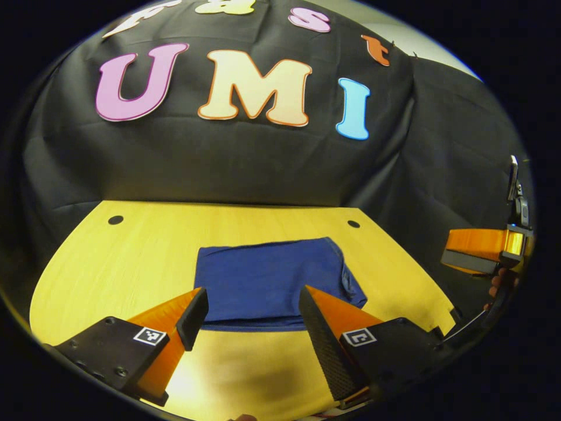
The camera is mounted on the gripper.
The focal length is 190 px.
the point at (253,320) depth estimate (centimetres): 27.6
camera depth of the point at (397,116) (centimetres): 57.4
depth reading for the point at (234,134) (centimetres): 48.1
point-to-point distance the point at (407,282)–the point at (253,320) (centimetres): 46.4
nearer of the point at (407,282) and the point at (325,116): point at (407,282)
